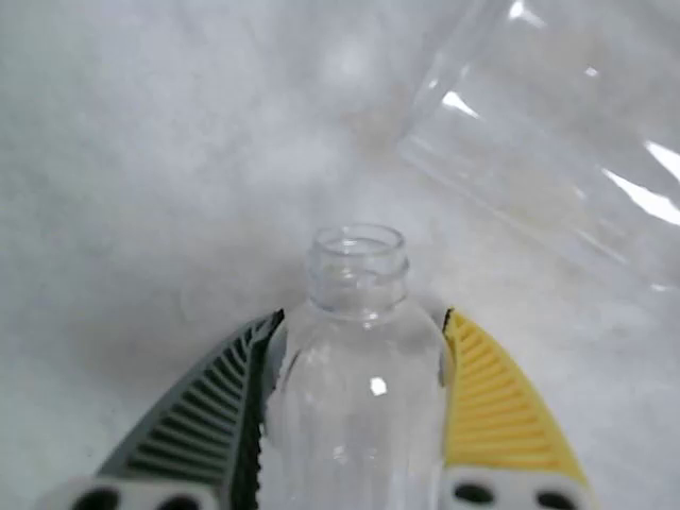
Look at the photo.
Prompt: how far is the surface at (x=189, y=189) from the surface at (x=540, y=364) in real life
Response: 10.8 cm

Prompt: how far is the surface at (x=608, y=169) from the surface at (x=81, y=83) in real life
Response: 13.1 cm

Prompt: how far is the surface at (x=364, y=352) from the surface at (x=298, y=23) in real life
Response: 8.5 cm

